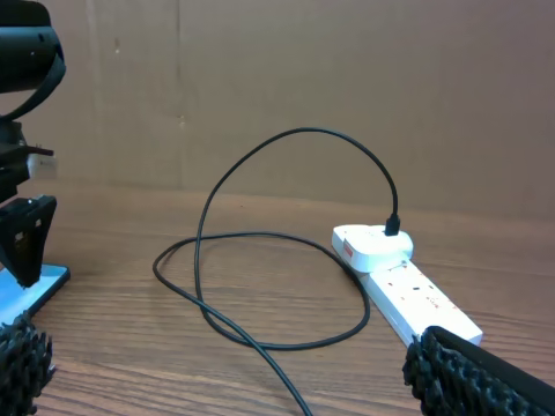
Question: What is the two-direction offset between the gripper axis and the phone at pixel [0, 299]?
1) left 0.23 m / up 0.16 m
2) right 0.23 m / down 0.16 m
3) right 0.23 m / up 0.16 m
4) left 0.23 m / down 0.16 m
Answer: 4

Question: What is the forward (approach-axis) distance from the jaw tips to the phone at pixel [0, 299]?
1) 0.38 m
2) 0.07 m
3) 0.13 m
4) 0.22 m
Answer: 4

